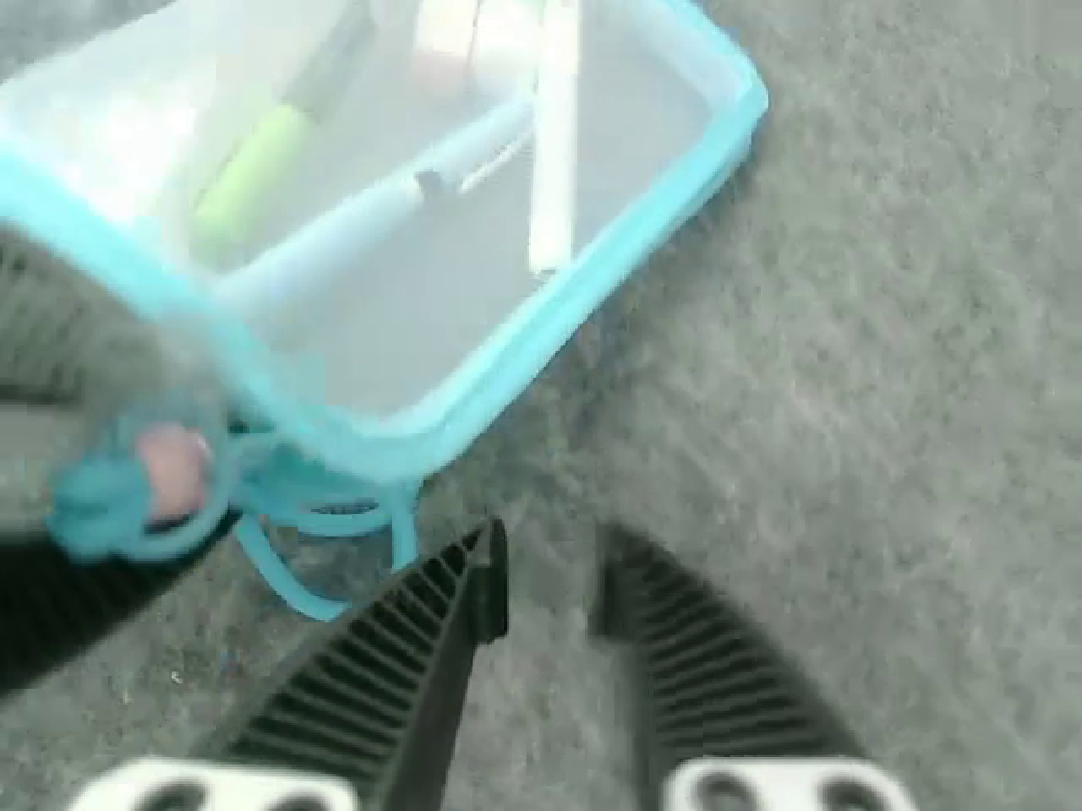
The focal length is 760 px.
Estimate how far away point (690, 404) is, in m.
0.232
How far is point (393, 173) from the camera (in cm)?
22.8
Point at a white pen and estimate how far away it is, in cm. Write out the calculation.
Location: (555, 152)
Edge pixels: (534, 136), (576, 137)
Apparent size = √((576 − 534)² + (137 − 136)²) = 42 px
Actual size ≈ 1.4 cm
Distance = focal length × actual size ÷ apparent size = 760 × 1.4 ÷ 42 = 25.3 cm
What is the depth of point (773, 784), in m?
0.075
